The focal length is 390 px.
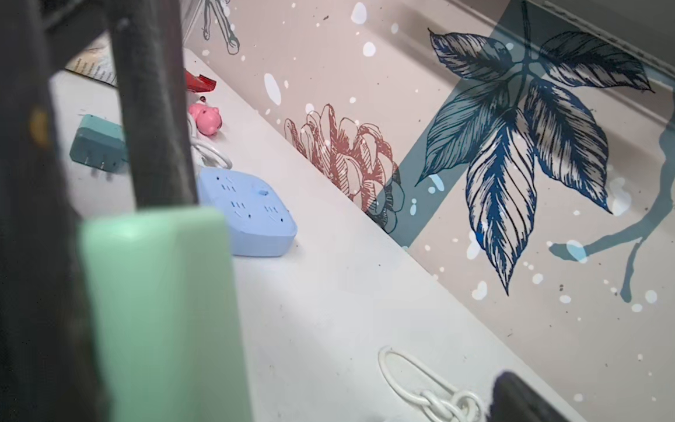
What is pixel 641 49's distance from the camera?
384mm

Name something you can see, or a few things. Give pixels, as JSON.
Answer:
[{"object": "plug", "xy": [163, 338]}]

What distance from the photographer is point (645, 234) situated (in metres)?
0.536

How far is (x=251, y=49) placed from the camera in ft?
2.438

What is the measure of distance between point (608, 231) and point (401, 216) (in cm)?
26.7

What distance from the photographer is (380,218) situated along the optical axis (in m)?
0.671

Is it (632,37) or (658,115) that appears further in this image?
(658,115)

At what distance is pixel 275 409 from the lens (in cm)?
27.8

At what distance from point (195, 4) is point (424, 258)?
2.171 ft

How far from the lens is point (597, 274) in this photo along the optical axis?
0.562 meters

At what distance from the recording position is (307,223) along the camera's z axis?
506mm

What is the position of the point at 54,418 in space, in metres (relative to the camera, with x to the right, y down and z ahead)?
(-0.025, 0.017, 0.034)

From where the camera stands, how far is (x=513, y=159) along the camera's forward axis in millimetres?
587

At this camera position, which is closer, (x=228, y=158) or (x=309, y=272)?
(x=309, y=272)

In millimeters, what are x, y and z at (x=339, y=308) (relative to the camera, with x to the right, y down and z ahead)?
(-1, 89, 408)

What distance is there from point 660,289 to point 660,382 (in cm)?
10.6

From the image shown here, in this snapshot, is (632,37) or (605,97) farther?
(605,97)

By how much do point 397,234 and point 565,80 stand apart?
311 millimetres
